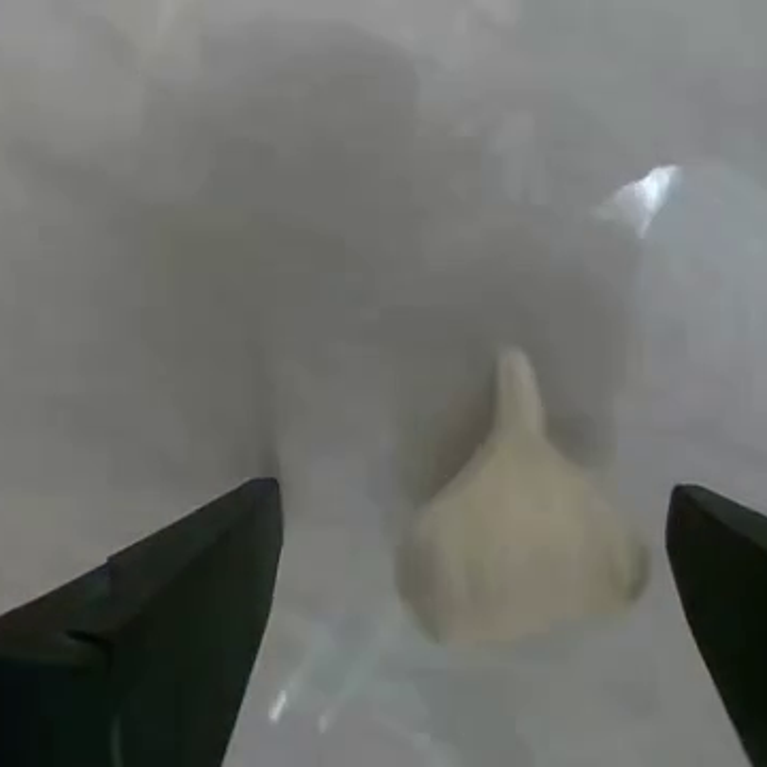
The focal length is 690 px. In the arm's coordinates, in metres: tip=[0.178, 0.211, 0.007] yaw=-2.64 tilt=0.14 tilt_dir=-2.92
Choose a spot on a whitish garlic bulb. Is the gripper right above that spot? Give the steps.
Whitish garlic bulb: pixel (520, 535)
Going straight down, the gripper lands at: (484, 505)
Gap right in the image ≈ 0.002 m
Gap up in the image ≈ 0.004 m
Image right, in the arm's axes = (cos(yaw), sin(yaw)) = (cos(-2.64), sin(-2.64)) = (-0.877, -0.481)
Image up, in the arm's axes = (-sin(yaw), cos(yaw)) = (0.481, -0.877)
Move = gap right · image right + gap up · image up = 0.002 · (-0.877, -0.481) + 0.004 · (0.481, -0.877) = (0.000, -0.004) m
Goal = tip + move = (0.178, 0.211) + (0.000, -0.004) = (0.178, 0.207) m
Length of the move = √(0.000² + (-0.004)²) = 0.004 m
Lined up (within 0.02 m)? 0.004 < 0.02, so yes
